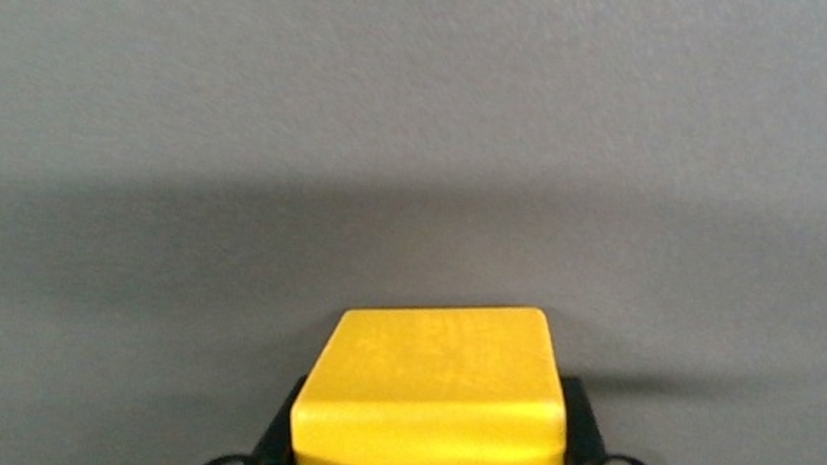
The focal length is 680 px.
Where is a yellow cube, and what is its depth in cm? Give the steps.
Position in the image: (428, 450)
Edges: (294, 451), (565, 451)
Size in pixels = 565 - 294 = 271 px
Physical size ~ 5.0 cm
Distance from the camera = focal length * physical size / size in pixels = 680 * 5.0 / 271 = 12.5 cm
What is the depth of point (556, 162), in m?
0.163
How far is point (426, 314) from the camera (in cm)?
16.3
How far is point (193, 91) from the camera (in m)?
0.160
